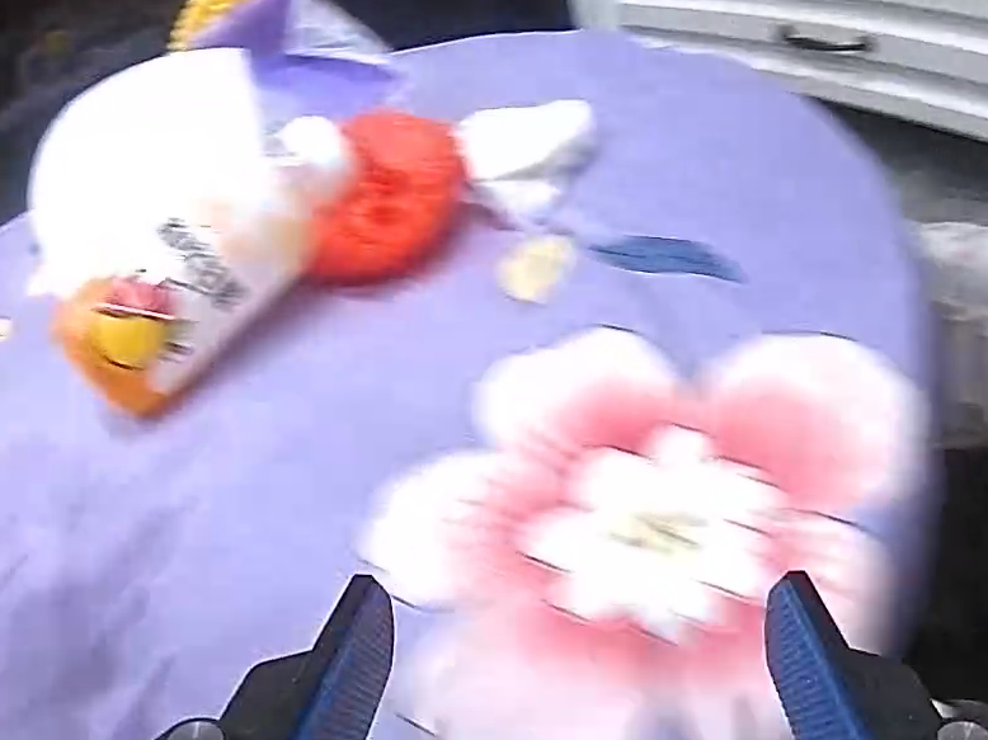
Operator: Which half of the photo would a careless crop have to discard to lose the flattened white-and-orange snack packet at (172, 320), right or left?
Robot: left
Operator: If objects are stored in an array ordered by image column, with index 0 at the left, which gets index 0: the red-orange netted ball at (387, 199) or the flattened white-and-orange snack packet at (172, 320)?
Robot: the flattened white-and-orange snack packet
